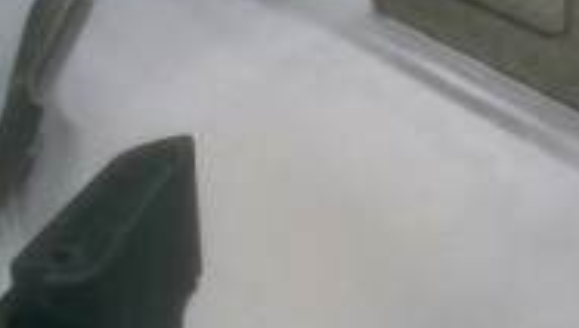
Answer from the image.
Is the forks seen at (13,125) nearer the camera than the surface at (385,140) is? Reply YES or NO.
NO
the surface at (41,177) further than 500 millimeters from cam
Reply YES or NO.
NO
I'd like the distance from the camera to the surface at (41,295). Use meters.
0.07 meters
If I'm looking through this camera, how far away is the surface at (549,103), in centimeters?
26 centimeters
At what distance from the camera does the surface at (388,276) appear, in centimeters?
22 centimeters
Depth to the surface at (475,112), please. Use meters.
0.27 meters
